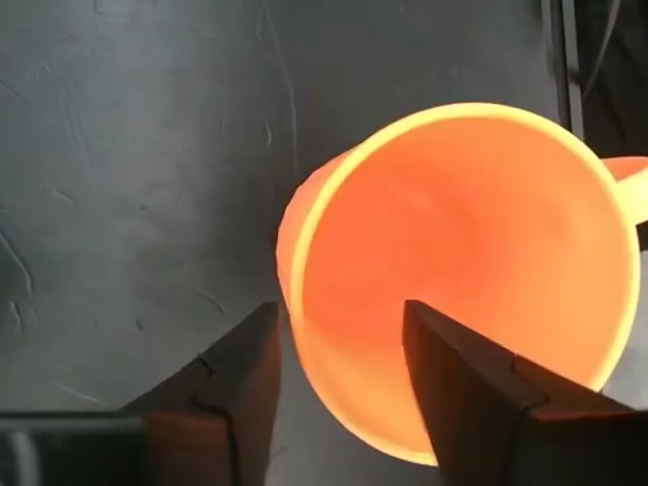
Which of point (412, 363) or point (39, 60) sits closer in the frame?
point (412, 363)

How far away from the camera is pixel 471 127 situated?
0.347 ft

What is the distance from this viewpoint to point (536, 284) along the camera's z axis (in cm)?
13.1

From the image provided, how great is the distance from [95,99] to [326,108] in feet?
0.312

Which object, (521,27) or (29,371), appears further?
(521,27)

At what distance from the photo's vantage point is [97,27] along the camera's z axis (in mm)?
170

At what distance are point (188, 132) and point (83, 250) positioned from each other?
6.5cm

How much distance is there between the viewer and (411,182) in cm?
16.4

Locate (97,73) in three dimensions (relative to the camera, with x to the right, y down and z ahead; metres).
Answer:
(-0.091, -0.068, 0.171)

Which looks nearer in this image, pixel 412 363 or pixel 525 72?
pixel 412 363

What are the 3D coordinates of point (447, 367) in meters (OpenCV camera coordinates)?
(0.022, 0.023, 0.080)

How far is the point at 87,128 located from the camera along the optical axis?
17.1 cm

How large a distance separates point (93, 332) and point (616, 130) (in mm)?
547

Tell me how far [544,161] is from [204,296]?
0.138 meters

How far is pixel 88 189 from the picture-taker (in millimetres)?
173

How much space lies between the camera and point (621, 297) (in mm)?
109

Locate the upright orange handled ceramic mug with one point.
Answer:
(465, 270)

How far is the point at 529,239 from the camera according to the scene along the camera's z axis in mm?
132
